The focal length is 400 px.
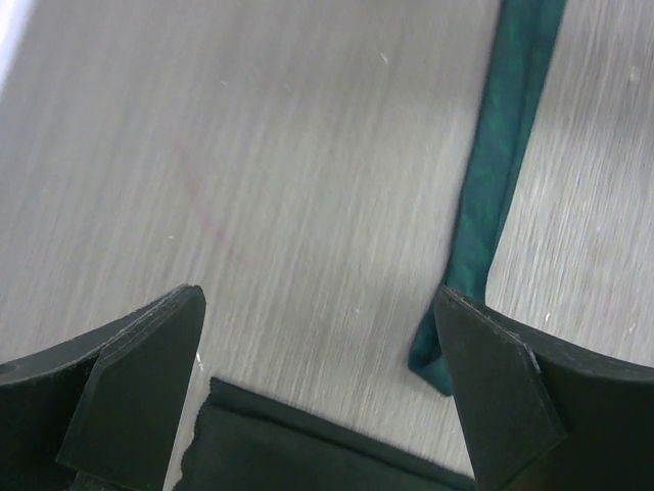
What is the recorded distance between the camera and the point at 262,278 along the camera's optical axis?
0.346 meters

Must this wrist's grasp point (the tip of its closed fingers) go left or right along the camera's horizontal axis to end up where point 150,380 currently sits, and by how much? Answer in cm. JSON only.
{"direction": "left", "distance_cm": 4.4}

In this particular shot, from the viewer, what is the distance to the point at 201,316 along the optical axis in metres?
0.152

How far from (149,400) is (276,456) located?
24.2cm

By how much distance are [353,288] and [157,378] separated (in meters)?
0.229

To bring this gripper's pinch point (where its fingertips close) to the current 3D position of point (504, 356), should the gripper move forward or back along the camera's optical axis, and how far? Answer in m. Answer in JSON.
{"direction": "back", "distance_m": 0.055}

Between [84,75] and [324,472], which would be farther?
[84,75]

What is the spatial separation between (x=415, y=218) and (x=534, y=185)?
95mm

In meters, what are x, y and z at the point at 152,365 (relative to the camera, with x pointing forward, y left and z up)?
(0.106, 0.047, -0.031)

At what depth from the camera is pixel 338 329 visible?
12.86 inches

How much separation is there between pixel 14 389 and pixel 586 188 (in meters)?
0.350

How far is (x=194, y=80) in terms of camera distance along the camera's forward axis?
1.278 feet

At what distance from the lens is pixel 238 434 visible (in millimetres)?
317

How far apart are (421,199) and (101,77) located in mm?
354

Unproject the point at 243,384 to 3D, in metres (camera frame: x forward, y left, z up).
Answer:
(0.337, 0.071, -0.115)

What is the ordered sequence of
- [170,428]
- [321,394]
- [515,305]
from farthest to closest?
[321,394] > [515,305] > [170,428]

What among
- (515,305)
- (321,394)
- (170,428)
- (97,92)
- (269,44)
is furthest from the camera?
(97,92)

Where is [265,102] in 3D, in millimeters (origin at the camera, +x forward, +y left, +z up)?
(370, 58, 134)

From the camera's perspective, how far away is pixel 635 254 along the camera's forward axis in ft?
0.949

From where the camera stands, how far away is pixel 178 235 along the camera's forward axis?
0.370 meters

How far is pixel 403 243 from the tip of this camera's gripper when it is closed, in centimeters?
18.9

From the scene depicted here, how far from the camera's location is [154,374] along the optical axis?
108 millimetres

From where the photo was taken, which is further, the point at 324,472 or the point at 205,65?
the point at 205,65

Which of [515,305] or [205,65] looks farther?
[205,65]

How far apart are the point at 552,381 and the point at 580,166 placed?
0.951ft

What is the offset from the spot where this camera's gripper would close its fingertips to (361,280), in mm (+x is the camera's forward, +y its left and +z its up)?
(179, -30, -9)

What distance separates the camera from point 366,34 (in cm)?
35.8
